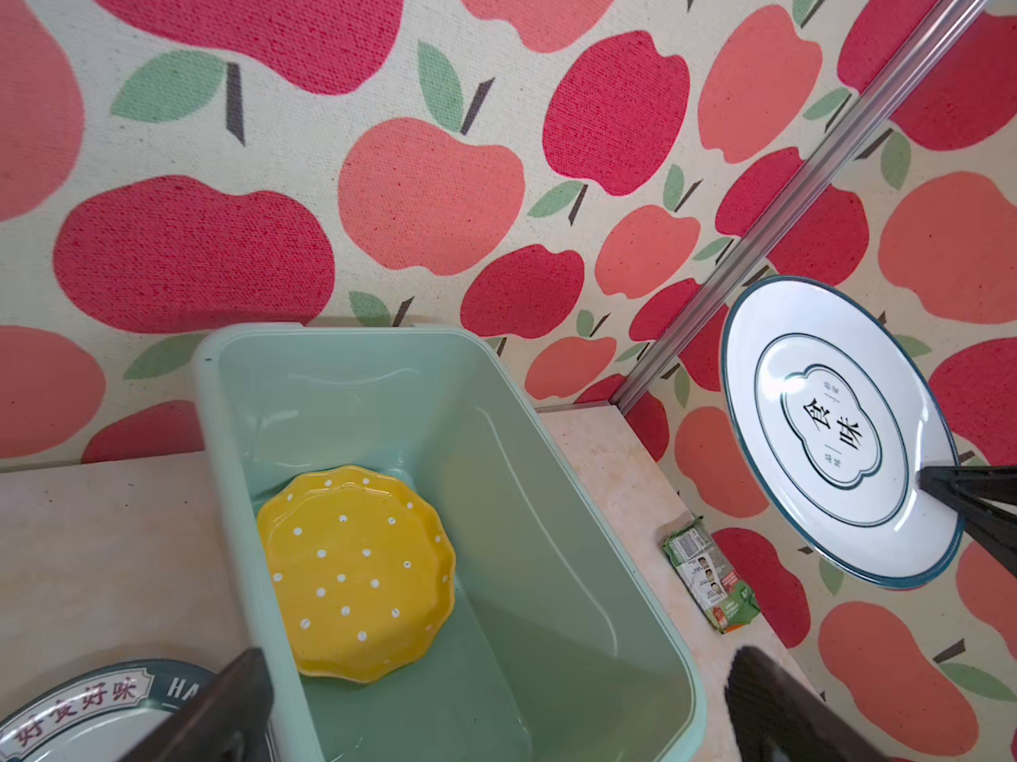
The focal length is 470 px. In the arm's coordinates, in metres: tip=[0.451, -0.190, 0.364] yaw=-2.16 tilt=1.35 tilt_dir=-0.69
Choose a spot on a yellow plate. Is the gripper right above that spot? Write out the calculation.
Yellow plate: at (360, 559)
Spot straight below the gripper: below the image
Offset right in the image ≈ 0.011 m
Offset up in the image ≈ 0.213 m
Image right, in the arm's axes = (cos(yaw), sin(yaw)) = (cos(-2.16), sin(-2.16)) = (-0.556, -0.831)
Image up, in the arm's axes = (-sin(yaw), cos(yaw)) = (0.831, -0.556)
Move = offset right × image right + offset up × image up = 0.011 × (-0.556, -0.831) + 0.213 × (0.831, -0.556) = (0.171, -0.128) m
New position = tip + move = (0.451, -0.190) + (0.171, -0.128) = (0.622, -0.318) m
Distance to move = √(0.171² + (-0.128)²) = 0.214 m
Lined up (within 0.02 m)? 0.214 ≥ 0.02, so no
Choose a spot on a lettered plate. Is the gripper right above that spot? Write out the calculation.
Lettered plate: at (830, 402)
Spot straight below the gripper: below the image
Offset right in the image ≈ 0.229 m
Offset up in the image ≈ 0.182 m
Image right, in the arm's axes = (cos(yaw), sin(yaw)) = (cos(-2.16), sin(-2.16)) = (-0.556, -0.831)
Image up, in the arm's axes = (-sin(yaw), cos(yaw)) = (0.831, -0.556)
Move = offset right × image right + offset up × image up = 0.229 × (-0.556, -0.831) + 0.182 × (0.831, -0.556) = (0.024, -0.291) m
New position = tip + move = (0.451, -0.190) + (0.024, -0.291) = (0.475, -0.481) m
Distance to move = √(0.024² + (-0.291)²) = 0.292 m
Lined up (within 0.02 m)? 0.292 ≥ 0.02, so no
